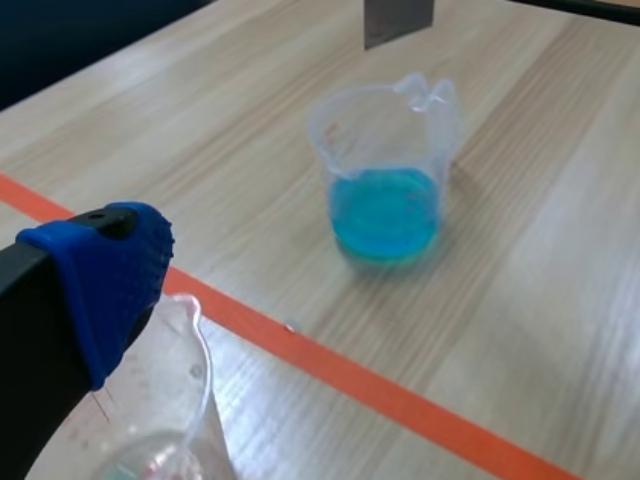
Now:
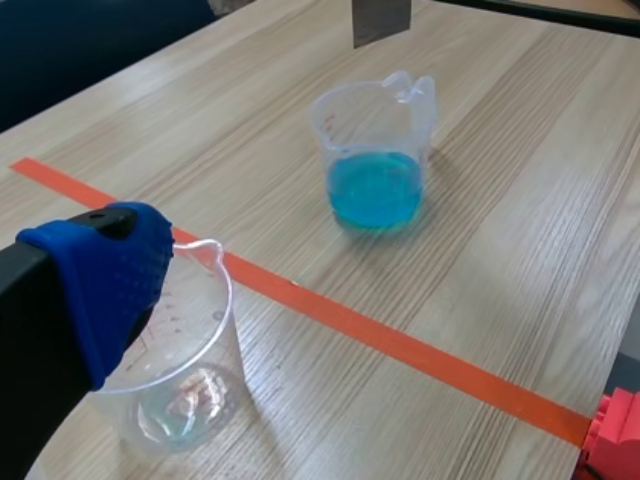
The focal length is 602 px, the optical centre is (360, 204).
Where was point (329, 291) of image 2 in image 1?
[332, 340]
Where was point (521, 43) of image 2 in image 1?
[543, 37]
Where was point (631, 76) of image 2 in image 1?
out of view
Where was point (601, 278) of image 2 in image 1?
out of view
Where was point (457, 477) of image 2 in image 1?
out of view
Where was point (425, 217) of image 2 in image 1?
[443, 245]
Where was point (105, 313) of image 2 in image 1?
on the gripper
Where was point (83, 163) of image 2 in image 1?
[46, 173]
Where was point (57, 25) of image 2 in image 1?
[23, 11]
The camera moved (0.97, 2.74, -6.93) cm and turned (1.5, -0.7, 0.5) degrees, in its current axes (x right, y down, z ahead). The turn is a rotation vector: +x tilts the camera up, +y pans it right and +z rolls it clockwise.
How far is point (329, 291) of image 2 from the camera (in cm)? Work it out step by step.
Match in image 1: (332, 340)
Lens distortion: small
With the camera's turn undone = (332, 340) rotated by (-1.5, 0.7, -0.5) degrees = (340, 357)
Shift in y = 357 - 291 = 66 px
Pixels from centre = 357 - 204 = 153 px
Depth = (focal length * move down - pixels from centre * move ahead) / shift = (602 * 2.74 - 153 * (-6.93)) / 66 = (1649.48 - (-1060.29)) / 66 = 2709.77 / 66 = 41.1 cm
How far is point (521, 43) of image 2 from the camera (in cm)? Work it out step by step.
Match in image 1: (543, 37)
Lens distortion: small
With the camera's turn undone = (543, 37) rotated by (-1.5, 0.7, -0.5) degrees = (548, 52)
Shift in x = 548 - 521 = 27 px
Pixels from centre = 548 - 360 = 188 px
Depth = (focal length * move right - pixels from centre * move ahead) / shift = (602 * 0.97 - 188 * (-6.93)) / 27 = (583.94 - (-1302.84)) / 27 = 1886.78 / 27 = 69.9 cm
